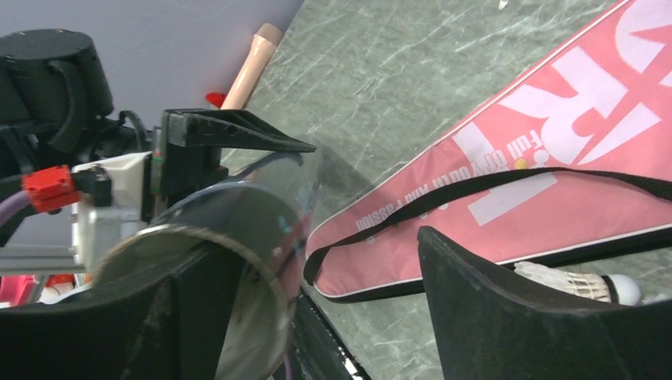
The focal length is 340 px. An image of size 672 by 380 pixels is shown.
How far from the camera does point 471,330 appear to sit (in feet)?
0.29

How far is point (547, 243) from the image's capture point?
0.32 meters

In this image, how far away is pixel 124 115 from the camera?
0.938ft

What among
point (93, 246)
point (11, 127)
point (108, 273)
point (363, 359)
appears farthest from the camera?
point (363, 359)

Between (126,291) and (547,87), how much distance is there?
38.2 centimetres

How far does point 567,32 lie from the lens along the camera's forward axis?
13.68 inches

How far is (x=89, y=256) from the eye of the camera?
0.19m

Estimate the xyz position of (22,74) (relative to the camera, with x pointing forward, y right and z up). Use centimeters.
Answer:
(22.4, -21.0, 7.5)

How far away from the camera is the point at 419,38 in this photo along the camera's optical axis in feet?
1.47

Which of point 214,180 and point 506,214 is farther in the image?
point 506,214

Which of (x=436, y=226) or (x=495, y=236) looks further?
(x=436, y=226)

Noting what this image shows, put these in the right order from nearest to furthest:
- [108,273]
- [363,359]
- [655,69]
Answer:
[108,273]
[655,69]
[363,359]

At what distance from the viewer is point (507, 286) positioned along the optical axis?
3.13 inches

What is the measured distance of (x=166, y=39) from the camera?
1.775 feet

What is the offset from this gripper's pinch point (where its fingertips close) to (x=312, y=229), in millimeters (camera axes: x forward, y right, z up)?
(341, -36, -39)

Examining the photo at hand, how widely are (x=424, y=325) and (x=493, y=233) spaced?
5.09 inches

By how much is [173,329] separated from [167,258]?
3.7 centimetres

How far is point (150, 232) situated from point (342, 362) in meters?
0.39

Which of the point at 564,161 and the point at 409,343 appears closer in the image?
the point at 564,161

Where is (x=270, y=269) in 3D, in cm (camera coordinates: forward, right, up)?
(11.4, -2.4, -2.7)

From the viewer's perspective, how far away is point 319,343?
45.6 cm

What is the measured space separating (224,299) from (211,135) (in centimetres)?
15.6

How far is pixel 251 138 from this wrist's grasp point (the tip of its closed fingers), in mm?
151

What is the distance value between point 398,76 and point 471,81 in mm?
99

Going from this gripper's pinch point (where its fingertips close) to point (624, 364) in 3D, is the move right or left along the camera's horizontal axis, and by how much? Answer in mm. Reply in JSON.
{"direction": "right", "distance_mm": 42}

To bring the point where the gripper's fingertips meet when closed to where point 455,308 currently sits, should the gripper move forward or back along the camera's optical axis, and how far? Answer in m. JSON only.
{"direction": "back", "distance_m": 0.050}

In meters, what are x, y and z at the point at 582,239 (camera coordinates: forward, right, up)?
(0.303, 0.213, -0.045)
